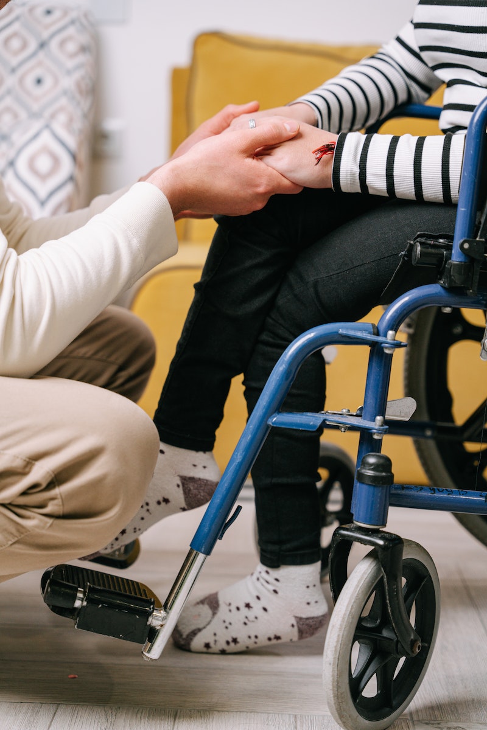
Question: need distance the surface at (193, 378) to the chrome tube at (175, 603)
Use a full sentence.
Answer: Going straight from the surface at (193, 378) to the chrome tube at (175, 603) covers 0.34 metres.

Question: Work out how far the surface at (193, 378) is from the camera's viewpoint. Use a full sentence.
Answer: From the lens, the surface at (193, 378) is about 1.56 metres away.

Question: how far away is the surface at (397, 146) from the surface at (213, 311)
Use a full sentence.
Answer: The real-world distance between the surface at (213, 311) and the surface at (397, 146) is approximately 0.35 metres.

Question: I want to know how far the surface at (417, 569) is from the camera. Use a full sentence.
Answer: Looking through the camera, the surface at (417, 569) is about 1.38 metres away.

